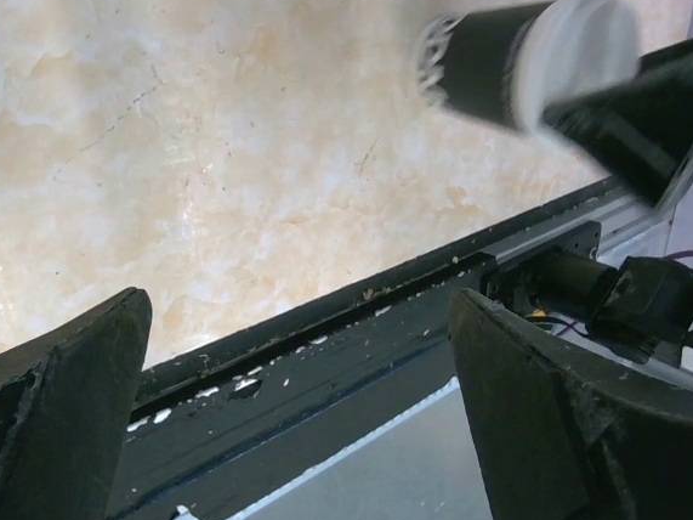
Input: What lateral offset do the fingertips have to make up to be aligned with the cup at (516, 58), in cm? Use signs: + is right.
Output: 12.0
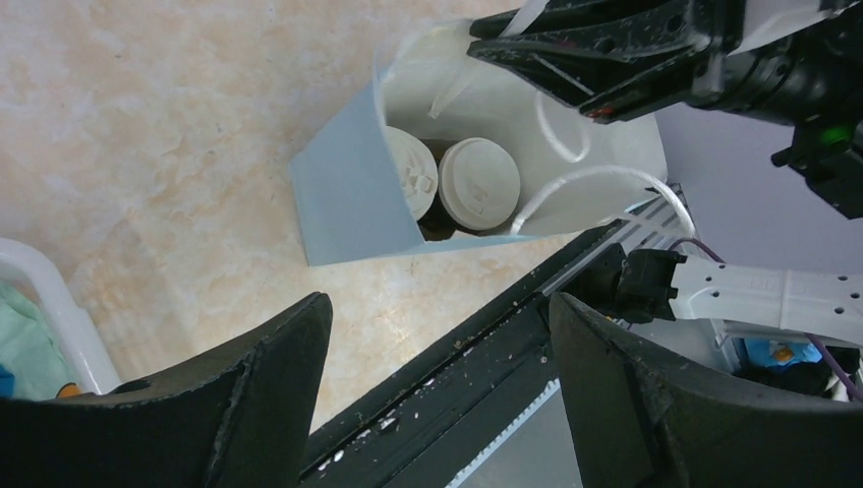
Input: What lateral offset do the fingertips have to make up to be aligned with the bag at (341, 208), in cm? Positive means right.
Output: -7.4
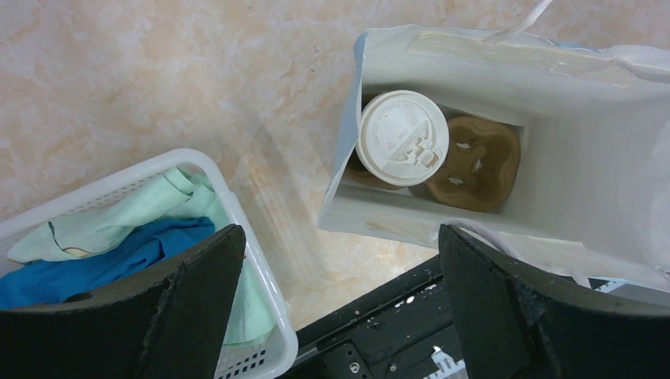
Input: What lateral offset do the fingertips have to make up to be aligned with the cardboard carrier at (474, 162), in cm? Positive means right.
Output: 17.2
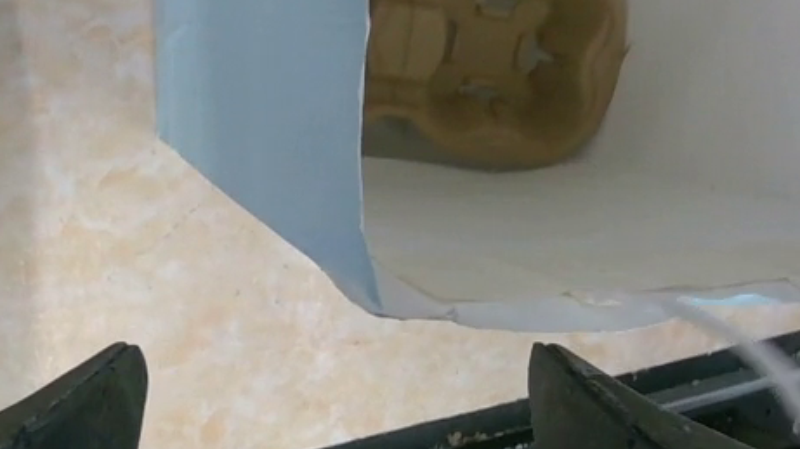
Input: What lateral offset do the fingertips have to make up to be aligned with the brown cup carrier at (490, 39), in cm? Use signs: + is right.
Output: 8.0
